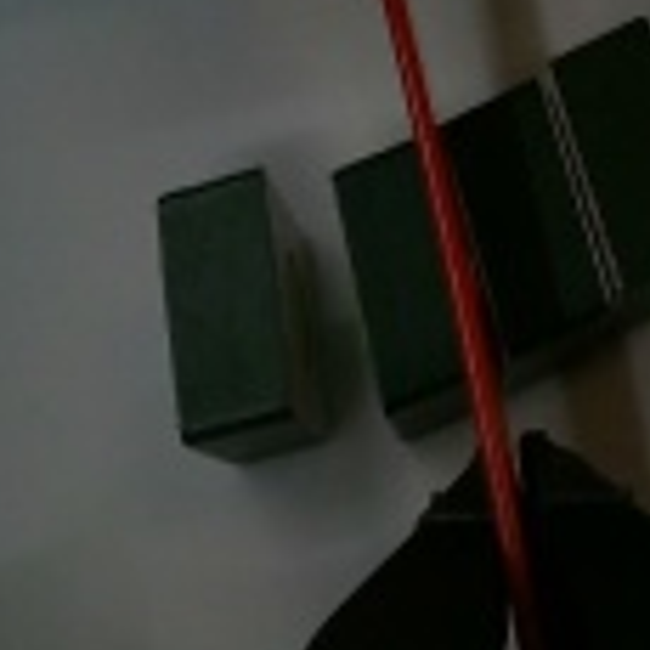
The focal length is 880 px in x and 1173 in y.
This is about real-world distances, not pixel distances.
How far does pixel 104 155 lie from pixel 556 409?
0.395 feet

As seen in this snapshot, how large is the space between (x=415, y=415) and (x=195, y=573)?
64mm

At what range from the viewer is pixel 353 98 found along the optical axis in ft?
0.713

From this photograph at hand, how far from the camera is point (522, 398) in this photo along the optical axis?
196 millimetres

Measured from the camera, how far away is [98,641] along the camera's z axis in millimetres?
210

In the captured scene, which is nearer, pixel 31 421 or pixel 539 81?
pixel 539 81

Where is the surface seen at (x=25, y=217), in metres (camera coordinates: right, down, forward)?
(-0.072, -0.020, 0.229)

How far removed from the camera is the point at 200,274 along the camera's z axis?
0.180 metres

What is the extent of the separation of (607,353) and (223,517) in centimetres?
9.4

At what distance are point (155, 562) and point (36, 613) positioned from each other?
0.029m

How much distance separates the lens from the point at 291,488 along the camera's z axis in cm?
20.6

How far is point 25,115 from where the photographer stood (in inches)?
9.18

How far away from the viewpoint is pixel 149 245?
0.222m

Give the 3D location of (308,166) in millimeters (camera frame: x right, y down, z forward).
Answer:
(-3, -29, 217)

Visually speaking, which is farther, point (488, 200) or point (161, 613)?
point (161, 613)

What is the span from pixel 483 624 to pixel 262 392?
0.303 feet

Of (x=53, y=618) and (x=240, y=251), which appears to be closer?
(x=240, y=251)

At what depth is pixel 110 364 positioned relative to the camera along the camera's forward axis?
21.9 cm

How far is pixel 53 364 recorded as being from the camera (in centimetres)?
22.2

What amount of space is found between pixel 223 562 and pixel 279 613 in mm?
16

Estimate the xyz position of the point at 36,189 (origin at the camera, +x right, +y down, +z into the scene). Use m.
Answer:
(-0.070, -0.025, 0.230)
